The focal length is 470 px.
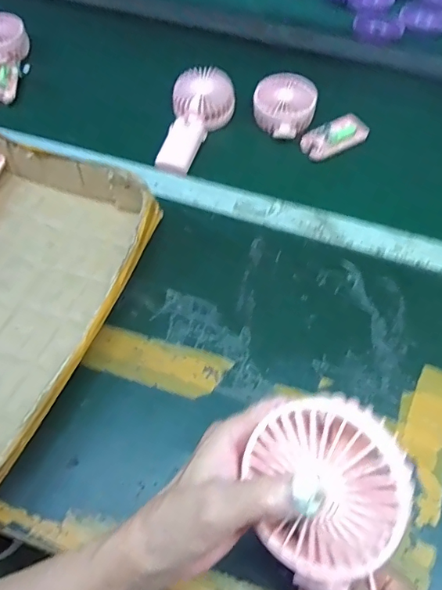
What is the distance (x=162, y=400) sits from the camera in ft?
1.55

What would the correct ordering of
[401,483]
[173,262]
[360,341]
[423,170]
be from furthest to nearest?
[423,170], [173,262], [360,341], [401,483]

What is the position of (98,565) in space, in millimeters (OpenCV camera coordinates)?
(-68, 151, 267)

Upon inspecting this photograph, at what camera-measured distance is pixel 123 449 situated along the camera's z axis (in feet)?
1.49

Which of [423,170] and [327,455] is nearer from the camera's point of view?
[327,455]

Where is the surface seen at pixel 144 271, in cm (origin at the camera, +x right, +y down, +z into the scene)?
(-8.9, -2.7, 55.6)

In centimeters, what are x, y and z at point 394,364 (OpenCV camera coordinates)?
(18.4, 7.3, 48.3)

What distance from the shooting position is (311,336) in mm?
498

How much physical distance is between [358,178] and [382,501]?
0.66 metres

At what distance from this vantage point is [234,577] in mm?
384

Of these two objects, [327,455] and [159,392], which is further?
[159,392]

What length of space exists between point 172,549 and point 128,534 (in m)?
0.03

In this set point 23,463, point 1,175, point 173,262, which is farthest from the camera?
point 1,175

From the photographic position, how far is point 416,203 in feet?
2.56

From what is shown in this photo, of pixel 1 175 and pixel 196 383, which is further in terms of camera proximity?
pixel 1 175

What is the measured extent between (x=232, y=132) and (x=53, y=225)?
0.30 m

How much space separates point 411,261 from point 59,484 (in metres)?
0.44

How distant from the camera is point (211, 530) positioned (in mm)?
233

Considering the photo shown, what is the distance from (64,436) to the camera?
0.46m

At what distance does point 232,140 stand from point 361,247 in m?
0.29

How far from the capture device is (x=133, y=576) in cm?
26.2

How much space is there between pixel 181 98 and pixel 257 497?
60.3 cm

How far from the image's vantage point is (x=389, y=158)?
2.547 ft
